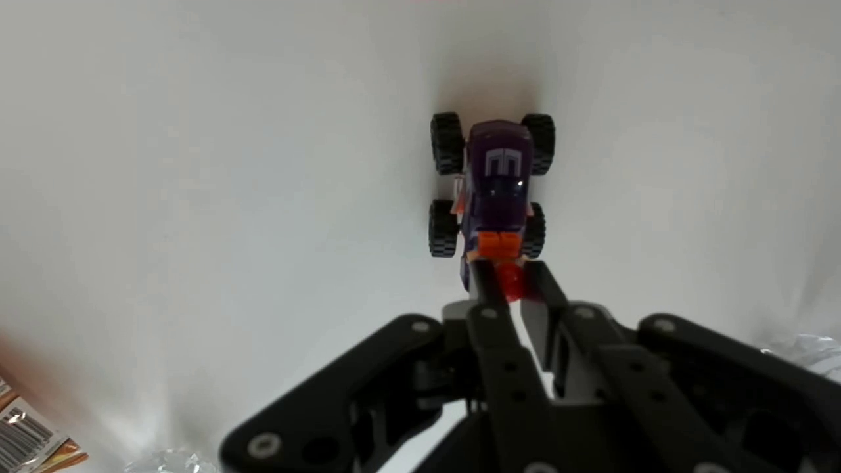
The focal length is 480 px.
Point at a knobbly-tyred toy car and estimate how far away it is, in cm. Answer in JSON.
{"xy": [489, 212], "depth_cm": 19.0}
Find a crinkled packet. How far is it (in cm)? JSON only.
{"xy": [39, 450], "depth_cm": 23.1}
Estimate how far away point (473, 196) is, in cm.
19.4
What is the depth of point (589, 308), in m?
0.129
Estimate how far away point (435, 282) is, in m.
0.249
